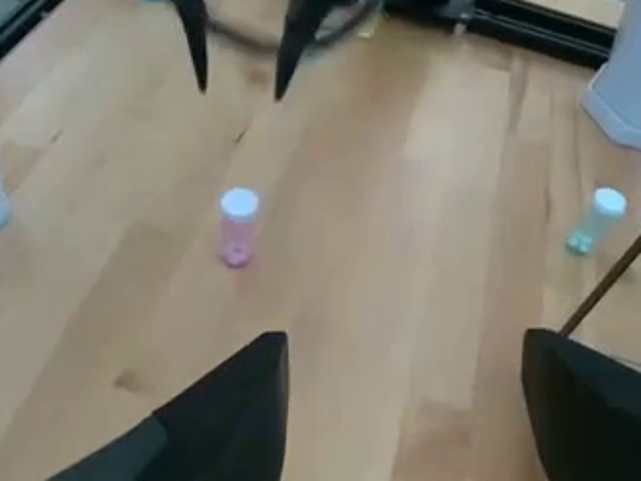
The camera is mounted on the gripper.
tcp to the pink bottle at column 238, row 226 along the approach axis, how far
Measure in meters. 0.33 meters
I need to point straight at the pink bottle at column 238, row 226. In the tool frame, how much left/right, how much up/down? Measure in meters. left: 0.09 meters and down: 0.08 meters
